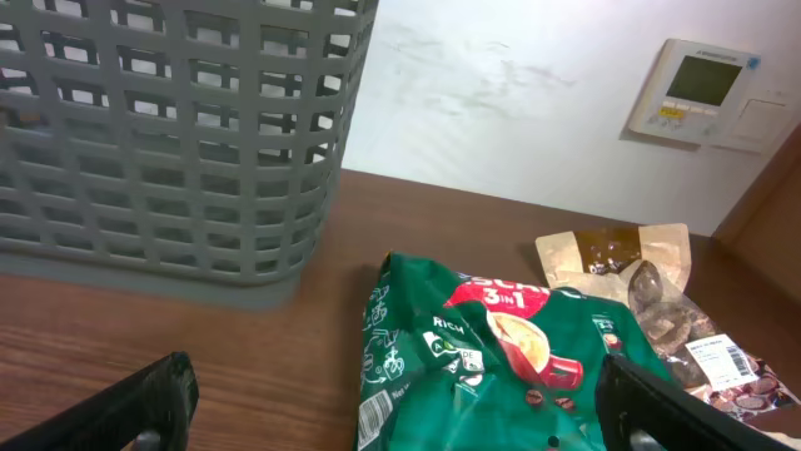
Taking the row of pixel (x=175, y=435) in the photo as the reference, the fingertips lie above it.
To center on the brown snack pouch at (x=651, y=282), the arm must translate right.
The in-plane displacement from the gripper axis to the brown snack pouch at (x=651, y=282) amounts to 257mm right and 153mm down.
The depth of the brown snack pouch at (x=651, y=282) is 410mm.
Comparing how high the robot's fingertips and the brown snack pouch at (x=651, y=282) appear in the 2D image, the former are lower.
